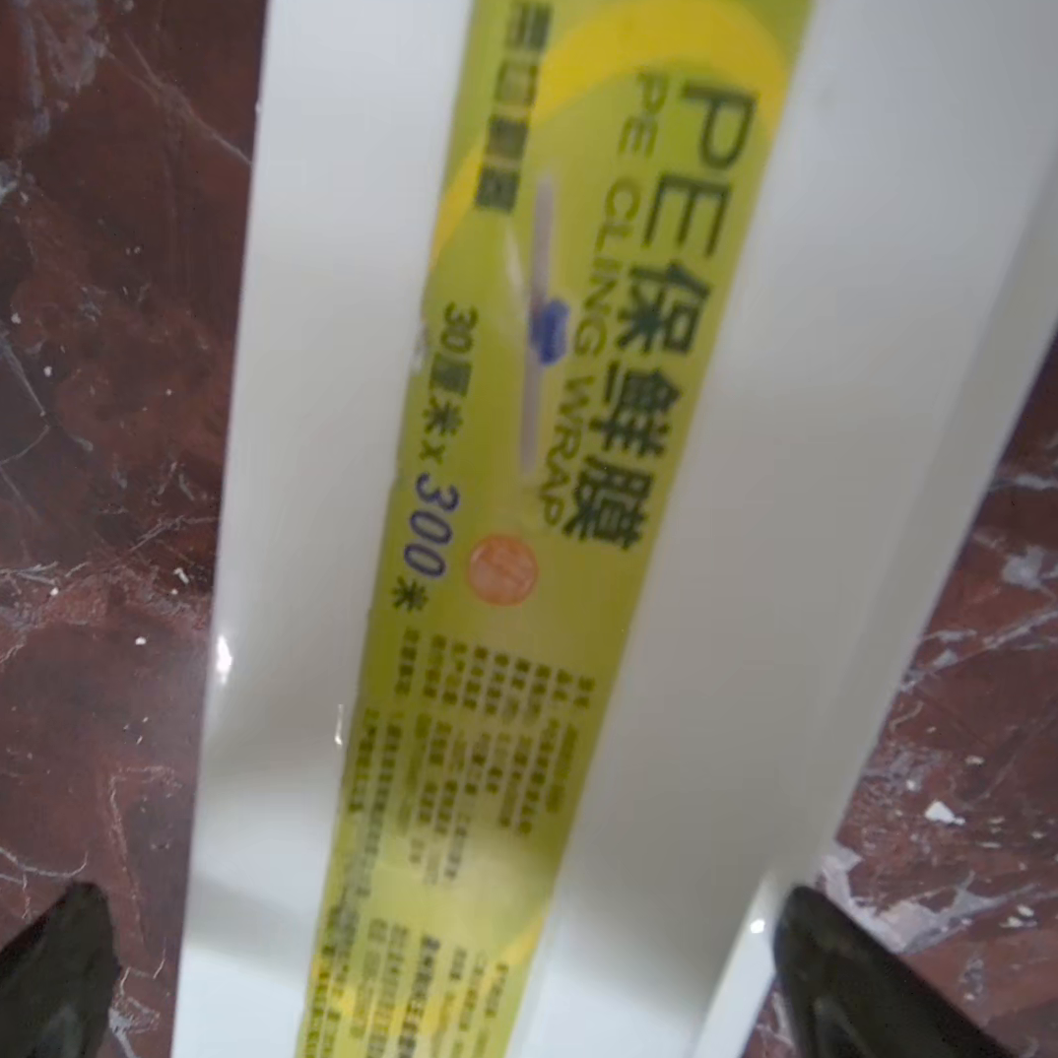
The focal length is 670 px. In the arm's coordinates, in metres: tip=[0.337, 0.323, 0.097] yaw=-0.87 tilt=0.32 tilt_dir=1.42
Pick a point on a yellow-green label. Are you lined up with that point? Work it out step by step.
Yellow-green label: pixel (632, 44)
Where the gripper would land: (512, 658)
Gap right in the image ≈ 0.019 m
Gap up in the image ≈ 0.100 m
Image right, in the arm's axes = (cos(yaw), sin(yaw)) = (cos(-0.87), sin(-0.87)) = (0.645, -0.764)
Image up, in the arm's axes = (-sin(yaw), cos(yaw)) = (0.764, 0.645)
Move = gap right × image right + gap up × image up = 0.019 × (0.645, -0.764) + 0.100 × (0.764, 0.645) = (0.089, 0.050) m
Goal = tip + move = (0.337, 0.323) + (0.089, 0.050) = (0.426, 0.373) m
Length of the move = √(0.089² + 0.050²) = 0.102 m
Lined up (within 0.02 m)? 0.102 ≥ 0.02, so no
